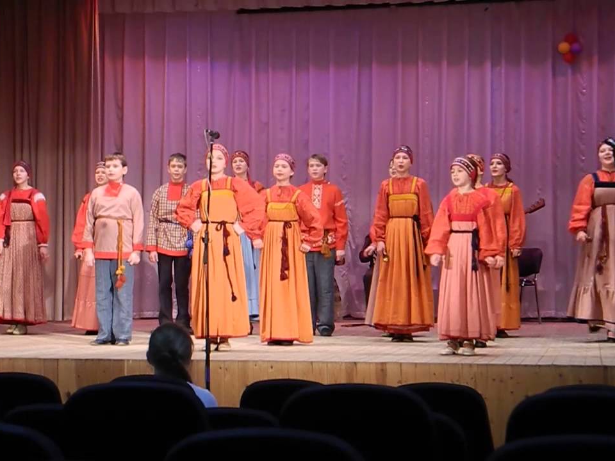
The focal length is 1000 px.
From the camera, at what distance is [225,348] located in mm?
7759

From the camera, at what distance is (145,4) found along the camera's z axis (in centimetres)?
1178

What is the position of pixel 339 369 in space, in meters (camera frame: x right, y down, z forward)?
(0.21, 0.88, 6.37)

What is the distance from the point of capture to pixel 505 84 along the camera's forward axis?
11.8 metres

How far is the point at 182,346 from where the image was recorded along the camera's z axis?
12.5 feet

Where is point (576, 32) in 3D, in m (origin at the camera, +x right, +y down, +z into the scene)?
(3.06, -2.25, 11.52)

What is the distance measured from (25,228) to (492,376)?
5.38m

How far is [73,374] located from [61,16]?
6.26m

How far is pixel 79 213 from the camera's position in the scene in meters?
9.20

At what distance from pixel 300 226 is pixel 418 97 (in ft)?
11.3

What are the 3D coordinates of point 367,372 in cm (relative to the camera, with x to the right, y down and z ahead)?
(38, 90, 633)

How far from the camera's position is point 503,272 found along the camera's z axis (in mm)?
9240

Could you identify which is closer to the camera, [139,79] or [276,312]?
[276,312]

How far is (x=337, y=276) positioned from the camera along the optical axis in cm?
1206

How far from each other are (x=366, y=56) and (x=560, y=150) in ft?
8.31

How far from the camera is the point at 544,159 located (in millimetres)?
11645

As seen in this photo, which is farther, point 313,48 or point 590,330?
point 313,48

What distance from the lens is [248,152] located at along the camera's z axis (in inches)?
484

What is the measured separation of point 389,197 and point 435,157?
133 inches

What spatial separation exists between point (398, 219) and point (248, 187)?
4.73 feet

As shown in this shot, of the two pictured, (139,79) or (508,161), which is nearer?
(508,161)
